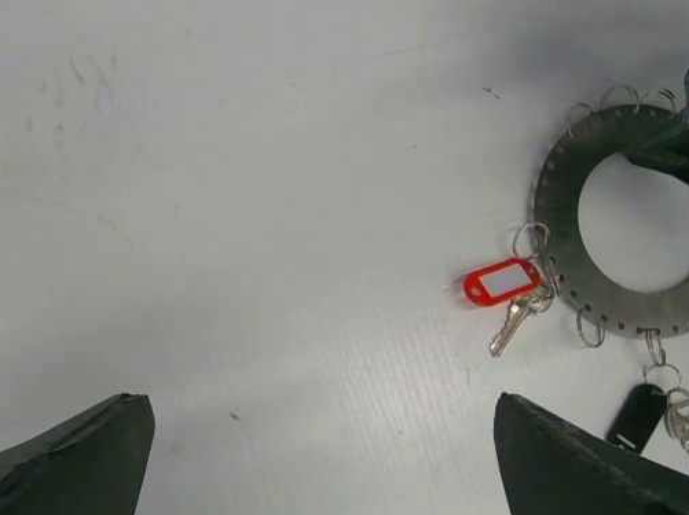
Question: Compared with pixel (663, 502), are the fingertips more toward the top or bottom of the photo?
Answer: top

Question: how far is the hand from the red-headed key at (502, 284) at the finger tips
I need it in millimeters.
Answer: roughly 215 mm

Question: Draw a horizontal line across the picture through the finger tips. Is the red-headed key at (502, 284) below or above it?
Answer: above

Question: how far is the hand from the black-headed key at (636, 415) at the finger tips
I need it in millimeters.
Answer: roughly 256 mm

